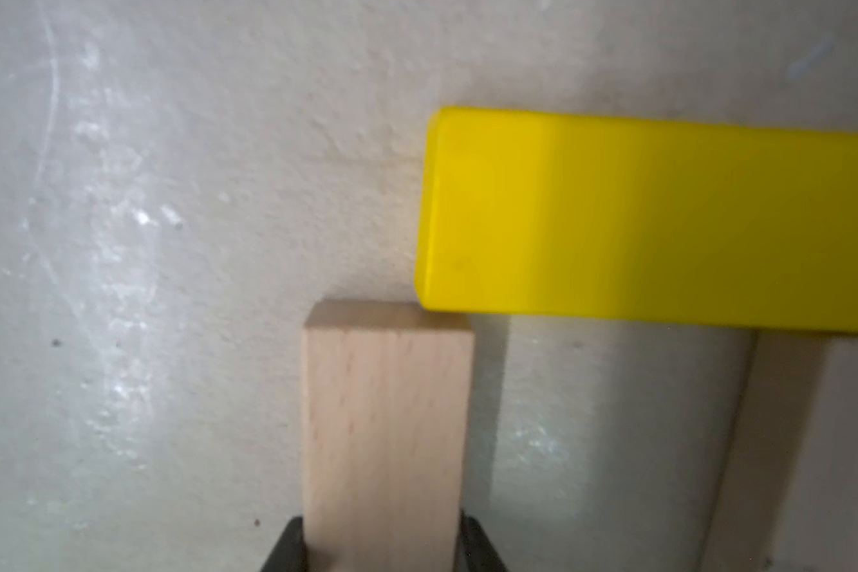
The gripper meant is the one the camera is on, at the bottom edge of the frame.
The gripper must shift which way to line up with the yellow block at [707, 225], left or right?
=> right
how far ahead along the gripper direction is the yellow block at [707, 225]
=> 0.6 centimeters
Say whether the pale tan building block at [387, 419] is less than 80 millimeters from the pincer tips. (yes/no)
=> yes
